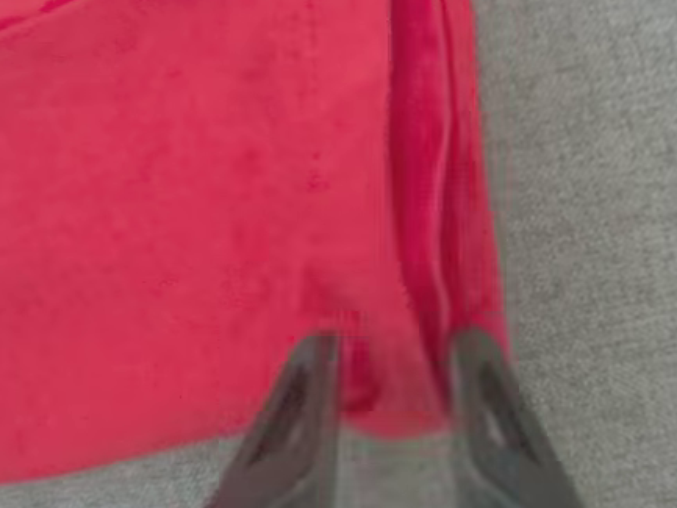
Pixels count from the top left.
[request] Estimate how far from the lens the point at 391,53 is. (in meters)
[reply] 0.124
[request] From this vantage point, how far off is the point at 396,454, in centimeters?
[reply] 12.4
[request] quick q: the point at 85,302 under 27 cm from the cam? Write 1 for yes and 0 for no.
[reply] 1
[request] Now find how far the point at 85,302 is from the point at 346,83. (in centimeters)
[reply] 6.0
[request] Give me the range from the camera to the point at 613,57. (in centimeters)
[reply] 11.7
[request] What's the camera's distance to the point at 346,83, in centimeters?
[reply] 12.6
